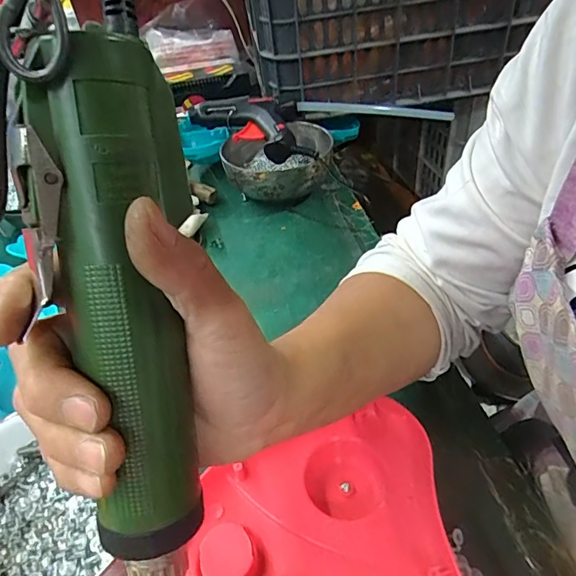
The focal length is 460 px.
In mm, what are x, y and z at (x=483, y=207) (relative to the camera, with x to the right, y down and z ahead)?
(119, -49, 279)

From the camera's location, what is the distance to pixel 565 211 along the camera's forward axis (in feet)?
0.754

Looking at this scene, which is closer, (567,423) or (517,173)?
(567,423)

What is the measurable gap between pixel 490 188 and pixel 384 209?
2.241ft

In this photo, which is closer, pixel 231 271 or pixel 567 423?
pixel 567 423

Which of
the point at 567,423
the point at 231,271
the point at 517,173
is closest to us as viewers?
the point at 567,423

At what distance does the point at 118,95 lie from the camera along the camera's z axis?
15.2 cm

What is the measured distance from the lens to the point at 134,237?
14.1 cm

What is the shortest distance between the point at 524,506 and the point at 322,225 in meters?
0.367

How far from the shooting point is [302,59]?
0.603 m

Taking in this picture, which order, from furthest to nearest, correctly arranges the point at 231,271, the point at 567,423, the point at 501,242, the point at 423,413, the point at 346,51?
the point at 346,51 > the point at 231,271 > the point at 423,413 > the point at 501,242 > the point at 567,423

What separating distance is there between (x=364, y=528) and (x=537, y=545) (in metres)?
0.117

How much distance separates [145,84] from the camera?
0.518 ft

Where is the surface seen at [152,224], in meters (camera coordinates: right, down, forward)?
(-0.042, -0.020, 0.142)

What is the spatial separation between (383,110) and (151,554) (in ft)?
2.107

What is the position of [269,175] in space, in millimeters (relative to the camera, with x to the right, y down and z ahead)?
(-22, -135, 551)

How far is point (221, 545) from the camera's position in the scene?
0.272 meters

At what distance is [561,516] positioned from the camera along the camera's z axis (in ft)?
0.982

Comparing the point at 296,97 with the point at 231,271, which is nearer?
the point at 231,271

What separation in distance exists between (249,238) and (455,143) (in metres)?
0.470

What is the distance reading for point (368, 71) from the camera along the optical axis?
2.057 ft

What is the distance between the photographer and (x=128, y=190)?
0.512 feet

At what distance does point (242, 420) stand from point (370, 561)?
5.67 inches
